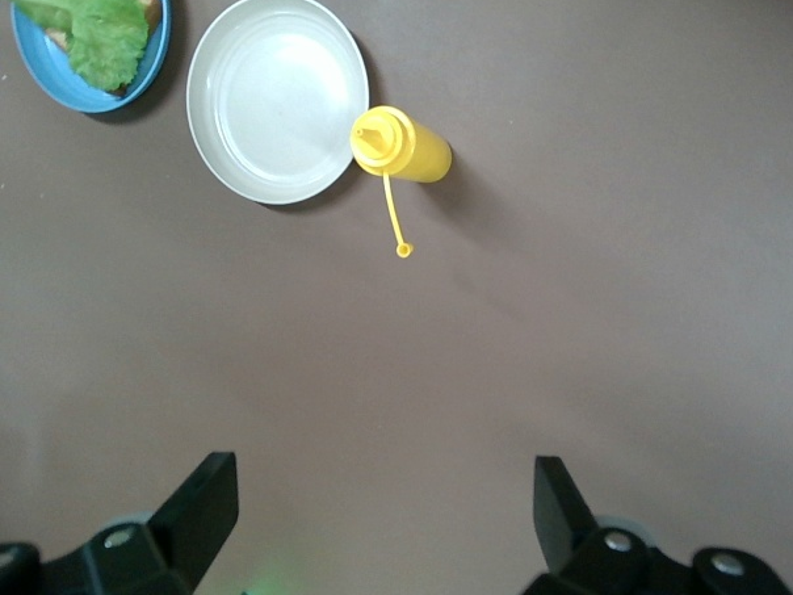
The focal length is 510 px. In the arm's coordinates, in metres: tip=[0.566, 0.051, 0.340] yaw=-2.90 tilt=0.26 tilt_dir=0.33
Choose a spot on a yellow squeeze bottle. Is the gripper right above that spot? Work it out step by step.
Yellow squeeze bottle: at (391, 147)
Where the gripper would land: (497, 295)
Gap right in the picture ~ -0.057 m
Gap up in the picture ~ 0.124 m
Picture right, in the arm's axes = (cos(yaw), sin(yaw)) = (cos(-2.90), sin(-2.90)) = (-0.971, -0.239)
Picture up, in the arm's axes = (-sin(yaw), cos(yaw)) = (0.239, -0.971)
Move = gap right * picture right + gap up * picture up = -0.057 * (-0.971, -0.239) + 0.124 * (0.239, -0.971) = (0.085, -0.107) m
Target = tip + move = (0.566, 0.051) + (0.085, -0.107) = (0.651, -0.056) m
Distance to move = sqrt(0.085**2 + (-0.107)**2) = 0.137 m
Lined up (within 0.02 m)? 0.137 >= 0.02, so no
